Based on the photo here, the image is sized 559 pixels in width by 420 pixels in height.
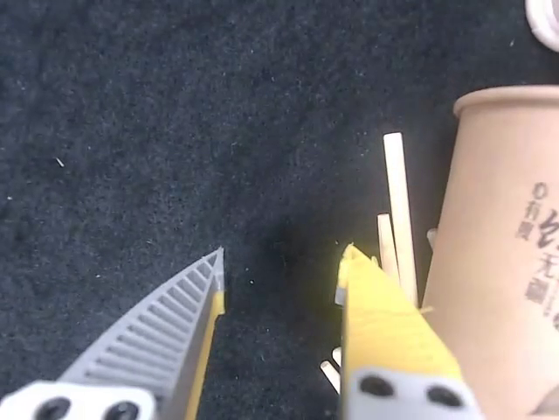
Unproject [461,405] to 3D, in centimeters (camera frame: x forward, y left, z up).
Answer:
(7.6, -3.7, -3.8)

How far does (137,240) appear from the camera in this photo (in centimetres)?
15.1

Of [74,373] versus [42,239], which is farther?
[42,239]

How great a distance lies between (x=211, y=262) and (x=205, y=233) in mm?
26

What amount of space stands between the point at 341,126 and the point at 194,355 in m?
0.09

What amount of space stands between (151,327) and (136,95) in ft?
0.28

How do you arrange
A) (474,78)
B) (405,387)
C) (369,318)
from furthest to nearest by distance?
1. (474,78)
2. (369,318)
3. (405,387)

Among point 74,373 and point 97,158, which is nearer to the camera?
point 74,373

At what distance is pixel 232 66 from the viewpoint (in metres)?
0.14

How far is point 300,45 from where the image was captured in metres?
0.14

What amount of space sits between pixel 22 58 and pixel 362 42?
122 mm

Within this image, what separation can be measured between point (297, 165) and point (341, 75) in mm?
36

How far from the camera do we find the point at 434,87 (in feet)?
0.47

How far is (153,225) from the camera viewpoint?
0.493 feet

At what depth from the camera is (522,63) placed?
0.14m

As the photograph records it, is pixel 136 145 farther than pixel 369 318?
Yes

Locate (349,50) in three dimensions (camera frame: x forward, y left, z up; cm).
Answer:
(14.2, -2.9, 5.5)

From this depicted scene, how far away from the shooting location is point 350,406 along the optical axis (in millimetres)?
75

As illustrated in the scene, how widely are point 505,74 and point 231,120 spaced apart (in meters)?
0.10

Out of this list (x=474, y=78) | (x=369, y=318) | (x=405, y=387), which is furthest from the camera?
(x=474, y=78)

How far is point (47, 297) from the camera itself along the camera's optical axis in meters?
0.15

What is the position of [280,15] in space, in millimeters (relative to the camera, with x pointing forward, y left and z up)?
(141, -4, 67)

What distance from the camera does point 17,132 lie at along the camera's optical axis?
0.478 ft
